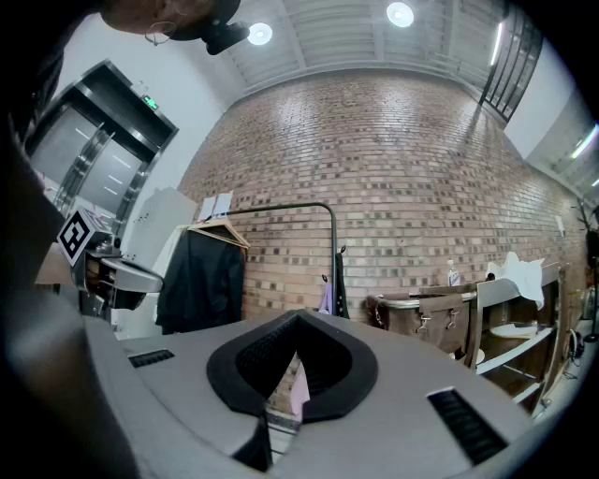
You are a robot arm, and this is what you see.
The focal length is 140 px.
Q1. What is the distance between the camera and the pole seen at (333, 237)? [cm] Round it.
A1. 68 centimetres

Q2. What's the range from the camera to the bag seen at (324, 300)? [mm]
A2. 569 millimetres

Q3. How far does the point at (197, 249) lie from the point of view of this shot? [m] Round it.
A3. 0.77 metres

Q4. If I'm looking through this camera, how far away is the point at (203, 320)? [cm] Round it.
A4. 72 centimetres

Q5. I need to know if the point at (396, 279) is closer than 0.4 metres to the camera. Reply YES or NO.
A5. NO

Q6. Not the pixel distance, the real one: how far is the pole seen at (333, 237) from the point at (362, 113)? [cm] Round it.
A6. 163 centimetres

